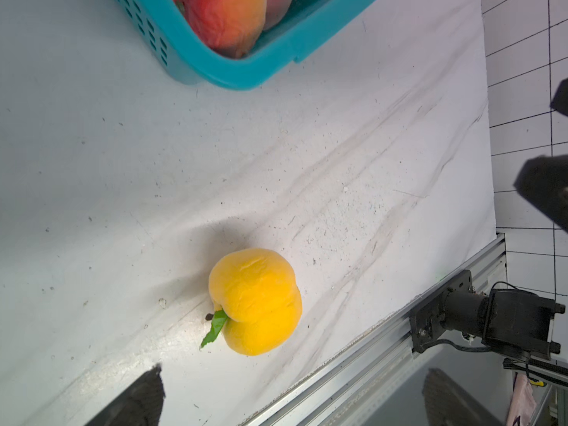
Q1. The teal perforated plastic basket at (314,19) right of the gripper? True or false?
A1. True

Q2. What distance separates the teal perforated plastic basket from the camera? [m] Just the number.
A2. 0.156

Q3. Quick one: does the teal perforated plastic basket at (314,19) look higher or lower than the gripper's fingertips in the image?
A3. Higher

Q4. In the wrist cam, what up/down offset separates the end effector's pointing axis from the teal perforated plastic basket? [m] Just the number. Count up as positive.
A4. 0.124

